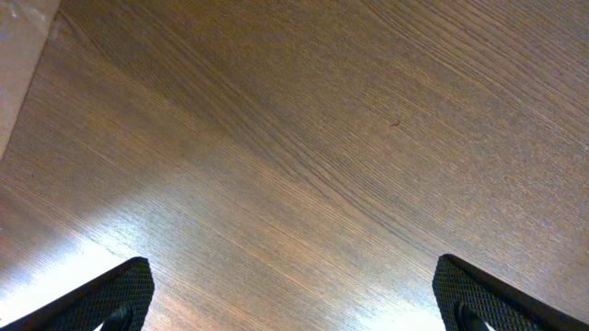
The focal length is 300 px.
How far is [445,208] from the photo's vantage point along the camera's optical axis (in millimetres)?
305

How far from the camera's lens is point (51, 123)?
0.342 meters

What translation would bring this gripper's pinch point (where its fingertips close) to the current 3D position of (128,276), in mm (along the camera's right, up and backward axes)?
(-46, 3, 13)

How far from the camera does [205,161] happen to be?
12.89 inches

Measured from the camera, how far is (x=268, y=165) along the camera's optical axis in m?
0.320

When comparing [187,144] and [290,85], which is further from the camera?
[187,144]

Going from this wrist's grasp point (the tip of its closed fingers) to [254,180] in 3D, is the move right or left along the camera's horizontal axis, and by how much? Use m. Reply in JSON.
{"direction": "left", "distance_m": 0.044}

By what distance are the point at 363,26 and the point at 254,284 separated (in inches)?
11.83

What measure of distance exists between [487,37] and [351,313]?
0.315m

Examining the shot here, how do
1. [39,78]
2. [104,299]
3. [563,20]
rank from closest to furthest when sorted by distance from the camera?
[104,299] → [563,20] → [39,78]

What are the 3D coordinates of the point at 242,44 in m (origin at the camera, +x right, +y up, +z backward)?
(-0.054, 0.124, -0.302)

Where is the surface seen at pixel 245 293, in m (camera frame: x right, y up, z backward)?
(-0.059, -0.149, -0.349)

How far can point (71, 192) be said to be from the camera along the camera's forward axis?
13.94 inches

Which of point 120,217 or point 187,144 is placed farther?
point 120,217

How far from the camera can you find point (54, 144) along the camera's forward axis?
0.346m

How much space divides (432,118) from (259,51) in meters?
0.184

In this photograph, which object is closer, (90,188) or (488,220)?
(488,220)

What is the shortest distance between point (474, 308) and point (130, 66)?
36.2 centimetres

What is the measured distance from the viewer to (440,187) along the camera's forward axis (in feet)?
0.992

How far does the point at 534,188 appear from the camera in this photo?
292 mm

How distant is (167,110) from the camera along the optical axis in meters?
0.323

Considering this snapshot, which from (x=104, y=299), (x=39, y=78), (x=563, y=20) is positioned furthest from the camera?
(x=39, y=78)

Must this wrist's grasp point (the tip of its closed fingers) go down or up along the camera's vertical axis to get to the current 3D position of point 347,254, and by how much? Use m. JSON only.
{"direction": "down", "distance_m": 0.062}

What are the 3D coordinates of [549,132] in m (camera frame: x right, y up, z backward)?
(0.242, 0.032, -0.282)

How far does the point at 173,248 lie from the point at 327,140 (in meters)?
0.220

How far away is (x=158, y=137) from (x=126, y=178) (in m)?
0.065

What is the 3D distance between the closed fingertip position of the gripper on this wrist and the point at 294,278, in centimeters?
26.0
